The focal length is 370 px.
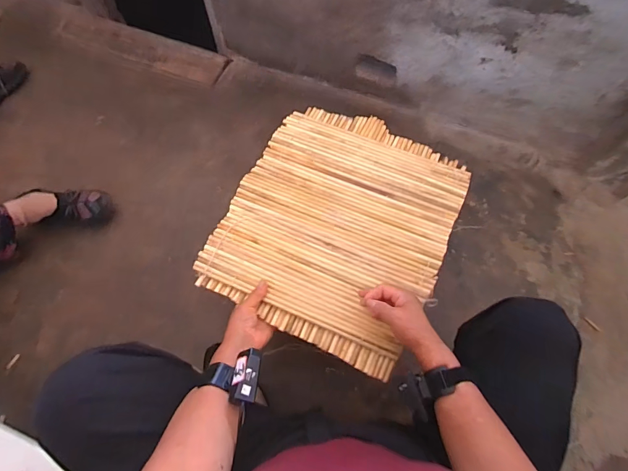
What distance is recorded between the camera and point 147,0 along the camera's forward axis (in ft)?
5.048

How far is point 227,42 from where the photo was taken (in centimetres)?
120.1

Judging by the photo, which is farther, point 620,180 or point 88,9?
point 88,9

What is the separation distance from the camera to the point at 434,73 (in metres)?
1.026

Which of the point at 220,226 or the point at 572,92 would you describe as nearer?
the point at 220,226

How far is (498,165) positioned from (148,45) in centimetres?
122.6

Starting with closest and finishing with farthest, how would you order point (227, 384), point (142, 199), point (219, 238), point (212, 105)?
point (227, 384)
point (219, 238)
point (142, 199)
point (212, 105)

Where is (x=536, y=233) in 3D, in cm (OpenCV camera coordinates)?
(64.4, -0.6, 101.5)

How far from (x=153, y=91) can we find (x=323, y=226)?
0.834m

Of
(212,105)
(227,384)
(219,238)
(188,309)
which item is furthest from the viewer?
(212,105)

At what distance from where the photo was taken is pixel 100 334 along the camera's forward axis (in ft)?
2.941

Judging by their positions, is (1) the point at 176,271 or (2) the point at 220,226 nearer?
(2) the point at 220,226

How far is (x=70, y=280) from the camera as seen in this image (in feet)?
3.067

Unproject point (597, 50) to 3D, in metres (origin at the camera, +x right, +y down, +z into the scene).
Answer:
(0.664, -0.433, 0.816)

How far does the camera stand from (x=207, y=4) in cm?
112.1

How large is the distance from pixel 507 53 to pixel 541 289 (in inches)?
24.01

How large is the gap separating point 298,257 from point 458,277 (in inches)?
18.74

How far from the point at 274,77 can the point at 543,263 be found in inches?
38.74

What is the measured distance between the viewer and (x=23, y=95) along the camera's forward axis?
3.767ft

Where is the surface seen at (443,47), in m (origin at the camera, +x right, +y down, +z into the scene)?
(0.347, -0.499, 0.953)

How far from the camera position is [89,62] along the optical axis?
1222 mm

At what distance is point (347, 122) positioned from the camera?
2.672 feet

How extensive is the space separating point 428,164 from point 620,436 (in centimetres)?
73.7
